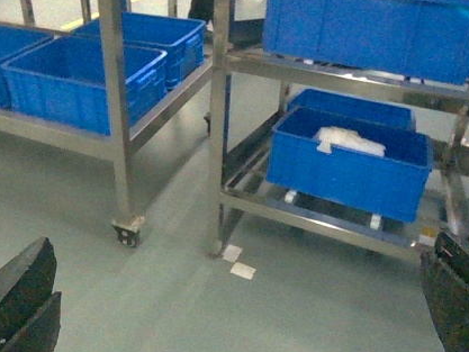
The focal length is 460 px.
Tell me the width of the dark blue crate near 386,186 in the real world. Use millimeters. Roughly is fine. 407 mm
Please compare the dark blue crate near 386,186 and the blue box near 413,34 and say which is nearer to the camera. the blue box
